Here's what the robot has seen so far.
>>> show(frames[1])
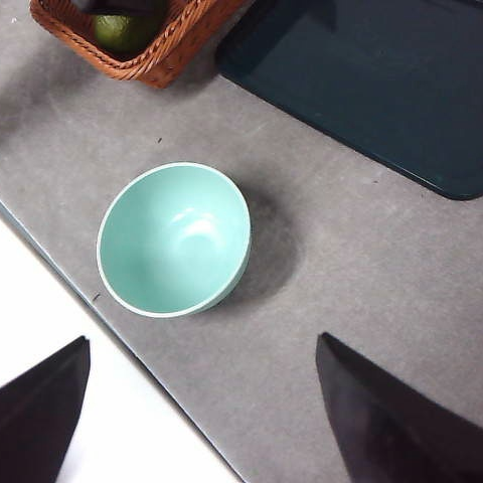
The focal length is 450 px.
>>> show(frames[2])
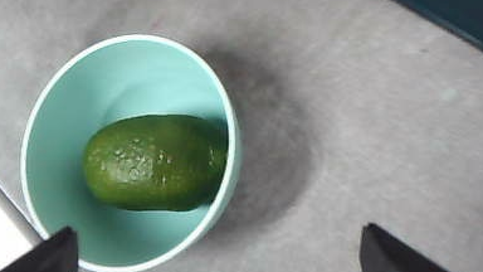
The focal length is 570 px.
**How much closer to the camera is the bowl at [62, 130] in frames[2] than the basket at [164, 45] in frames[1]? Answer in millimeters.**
67 mm

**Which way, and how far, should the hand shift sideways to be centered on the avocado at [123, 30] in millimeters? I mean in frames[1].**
77 mm to the left

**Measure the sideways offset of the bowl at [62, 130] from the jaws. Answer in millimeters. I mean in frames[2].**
88 mm to the left

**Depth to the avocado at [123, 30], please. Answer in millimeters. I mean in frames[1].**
445 mm

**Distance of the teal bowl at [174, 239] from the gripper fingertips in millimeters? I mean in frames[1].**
268 mm

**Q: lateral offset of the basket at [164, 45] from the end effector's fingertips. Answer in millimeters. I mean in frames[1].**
32 mm to the left

